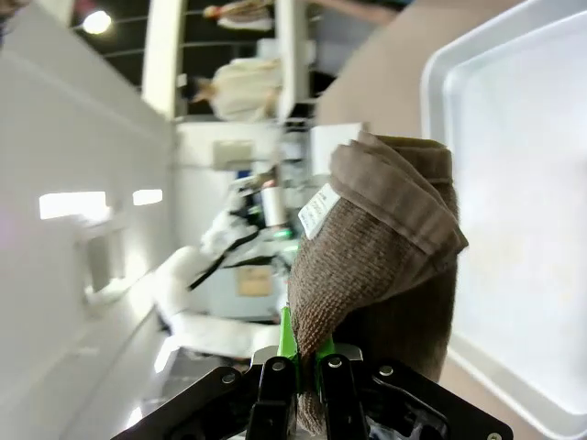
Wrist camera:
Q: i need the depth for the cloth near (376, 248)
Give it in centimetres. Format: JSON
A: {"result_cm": 11.3}
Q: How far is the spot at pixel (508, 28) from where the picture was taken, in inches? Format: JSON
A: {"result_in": 8.9}
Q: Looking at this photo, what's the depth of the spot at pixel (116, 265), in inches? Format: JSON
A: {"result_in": 139.1}
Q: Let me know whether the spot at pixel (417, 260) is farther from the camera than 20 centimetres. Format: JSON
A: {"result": false}
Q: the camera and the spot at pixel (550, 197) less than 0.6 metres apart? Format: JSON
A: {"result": true}
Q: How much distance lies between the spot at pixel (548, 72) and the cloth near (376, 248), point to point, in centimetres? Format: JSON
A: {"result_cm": 26.2}
